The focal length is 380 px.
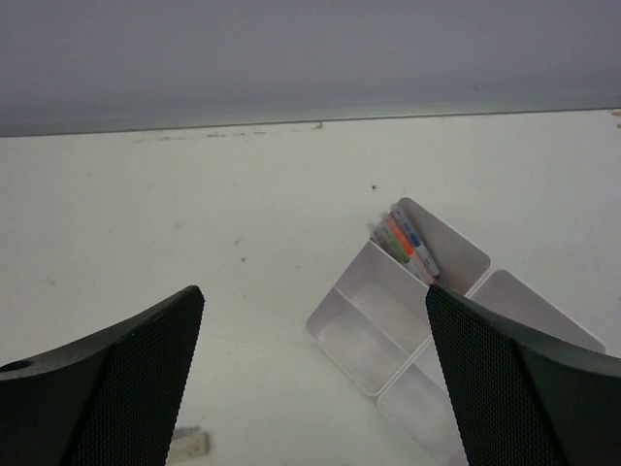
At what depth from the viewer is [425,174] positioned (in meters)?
0.490

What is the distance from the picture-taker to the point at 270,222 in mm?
493

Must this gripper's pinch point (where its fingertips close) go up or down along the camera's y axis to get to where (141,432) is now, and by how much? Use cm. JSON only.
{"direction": "down", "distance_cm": 3.2}

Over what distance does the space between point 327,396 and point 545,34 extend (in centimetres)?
47.9

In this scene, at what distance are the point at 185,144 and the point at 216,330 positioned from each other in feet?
0.923

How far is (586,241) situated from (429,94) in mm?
274

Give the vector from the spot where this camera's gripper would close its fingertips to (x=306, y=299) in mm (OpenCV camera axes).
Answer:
(-13, 53, 300)

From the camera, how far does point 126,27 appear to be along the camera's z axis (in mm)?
457

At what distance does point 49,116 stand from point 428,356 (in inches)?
26.77

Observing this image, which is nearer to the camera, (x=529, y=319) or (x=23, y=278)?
(x=529, y=319)

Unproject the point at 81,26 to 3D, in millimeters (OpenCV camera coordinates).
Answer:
(-288, -258, 459)

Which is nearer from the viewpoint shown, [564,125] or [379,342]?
[379,342]

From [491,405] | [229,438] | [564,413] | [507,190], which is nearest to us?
[564,413]

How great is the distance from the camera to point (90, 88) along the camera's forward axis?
0.556 meters

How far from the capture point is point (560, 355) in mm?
77

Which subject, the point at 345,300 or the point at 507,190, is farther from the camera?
the point at 507,190

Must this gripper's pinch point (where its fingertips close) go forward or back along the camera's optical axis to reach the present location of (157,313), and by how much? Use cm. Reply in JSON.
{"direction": "back", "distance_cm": 3.9}

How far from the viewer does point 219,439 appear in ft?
1.321

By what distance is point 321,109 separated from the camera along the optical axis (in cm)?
55.4

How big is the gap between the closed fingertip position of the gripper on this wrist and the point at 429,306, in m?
0.045

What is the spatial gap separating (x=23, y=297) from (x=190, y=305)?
0.505 m

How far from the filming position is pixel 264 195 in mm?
509

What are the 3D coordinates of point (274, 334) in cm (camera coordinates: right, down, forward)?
(-5.1, 11.0, 43.8)

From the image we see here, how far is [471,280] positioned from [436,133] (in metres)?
0.241

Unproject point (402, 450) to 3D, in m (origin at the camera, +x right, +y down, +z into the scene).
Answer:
(0.084, 0.211, 0.378)

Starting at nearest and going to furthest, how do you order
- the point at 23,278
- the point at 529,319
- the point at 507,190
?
the point at 529,319 < the point at 507,190 < the point at 23,278

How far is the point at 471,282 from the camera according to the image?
35.5 centimetres
